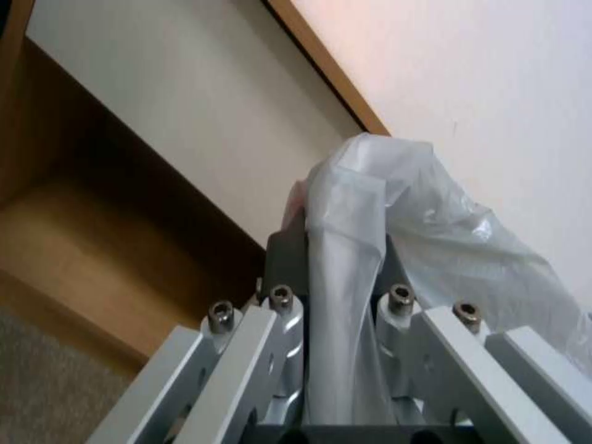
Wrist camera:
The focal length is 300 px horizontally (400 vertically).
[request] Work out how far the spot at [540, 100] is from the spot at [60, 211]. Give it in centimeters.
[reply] roughly 87.0 cm
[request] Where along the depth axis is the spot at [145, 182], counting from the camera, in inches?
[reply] roughly 23.1 in
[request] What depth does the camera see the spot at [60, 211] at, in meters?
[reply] roughly 0.429 m
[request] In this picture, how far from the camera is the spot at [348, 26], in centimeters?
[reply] roughly 53.4 cm
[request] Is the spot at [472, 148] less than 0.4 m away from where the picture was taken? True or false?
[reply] false
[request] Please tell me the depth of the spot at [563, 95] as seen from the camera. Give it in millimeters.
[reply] roughly 600 mm
